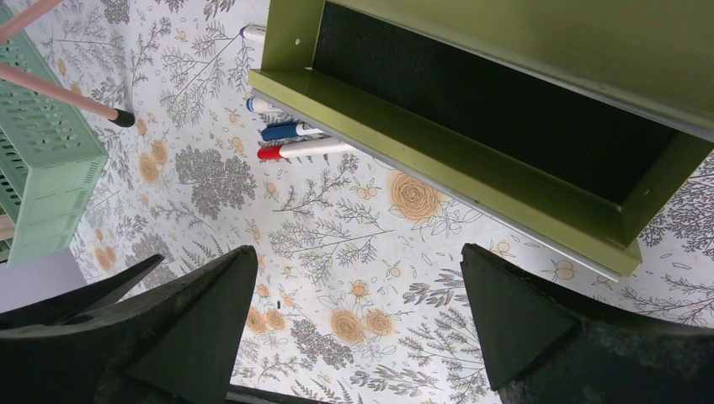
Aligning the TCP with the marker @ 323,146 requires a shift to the left.
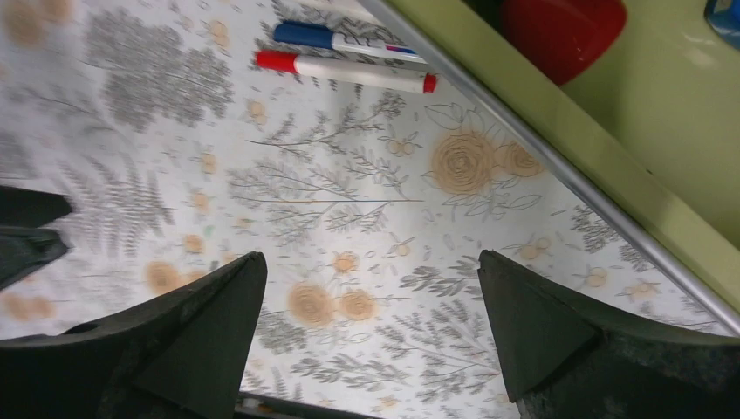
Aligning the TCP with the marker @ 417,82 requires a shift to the right.
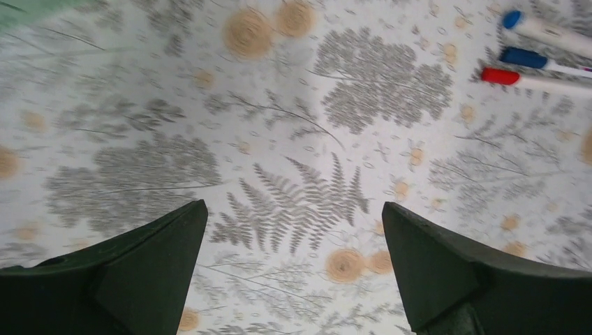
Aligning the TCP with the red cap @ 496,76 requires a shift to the right.
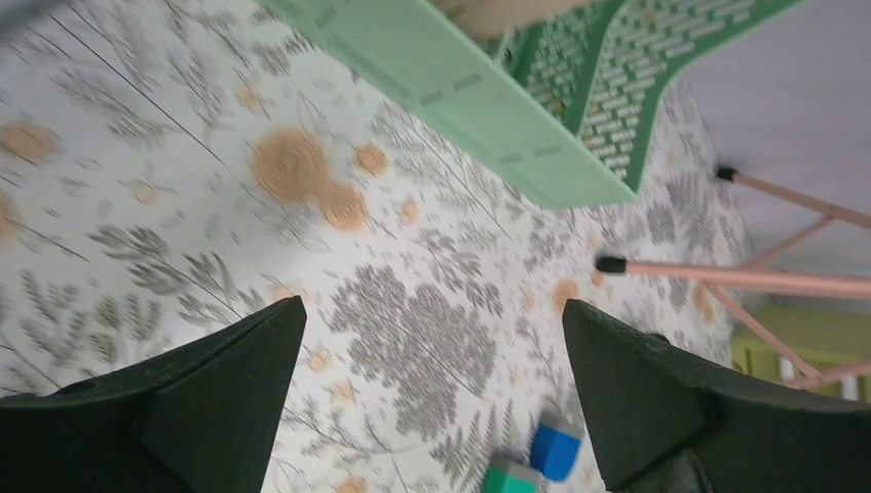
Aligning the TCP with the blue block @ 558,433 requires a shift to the right.
